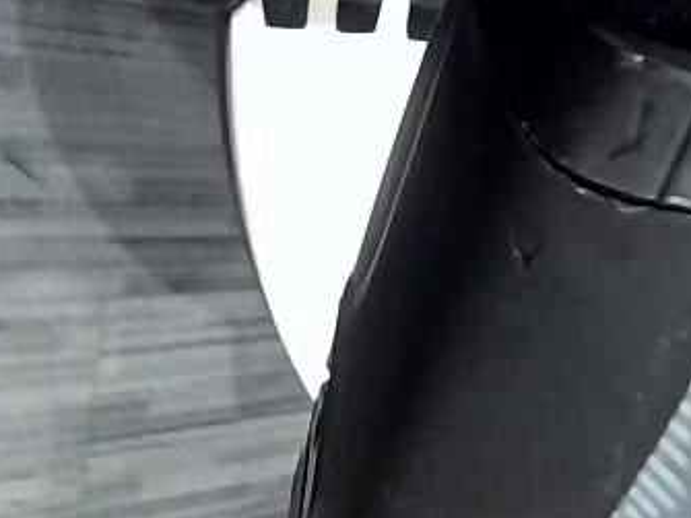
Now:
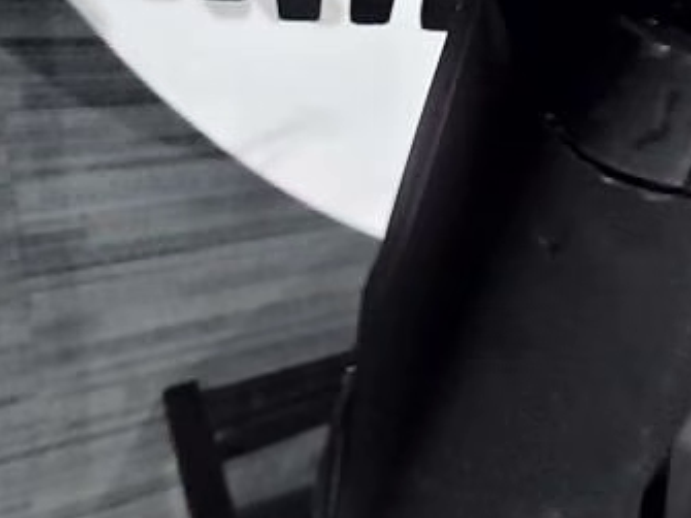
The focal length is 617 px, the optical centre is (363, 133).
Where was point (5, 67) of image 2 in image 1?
[116, 260]
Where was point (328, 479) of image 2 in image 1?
on the gripper
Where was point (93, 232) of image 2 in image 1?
[155, 403]
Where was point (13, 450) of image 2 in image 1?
out of view
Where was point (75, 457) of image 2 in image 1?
out of view
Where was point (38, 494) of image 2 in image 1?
out of view
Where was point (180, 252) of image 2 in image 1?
[224, 425]
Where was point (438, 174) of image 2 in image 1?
on the gripper
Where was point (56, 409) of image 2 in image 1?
out of view
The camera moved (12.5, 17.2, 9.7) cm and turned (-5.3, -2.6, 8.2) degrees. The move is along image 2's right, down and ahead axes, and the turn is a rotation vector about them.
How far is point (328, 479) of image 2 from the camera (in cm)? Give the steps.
In image 1: it moves with the camera, so can't triangulate
Depth by eye ≈ 8.0 cm
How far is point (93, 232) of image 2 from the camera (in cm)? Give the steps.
In image 1: (155, 403)
Lens distortion: small
With the camera's turn undone = (155, 403) rotated by (5.3, 2.6, -8.2) degrees = (227, 358)
Disparity in x = 227 − 93 = 134 px
Pixels from centre = 227 − 363 = -136 px
Depth = (focal length × move right − pixels from centre × move ahead) ÷ disparity = (617 × 12.5 − (-136) × 9.7) ÷ 134 = (7712.5 − (-1319.2)) ÷ 134 = 9031.7 ÷ 134 = 67.4 cm
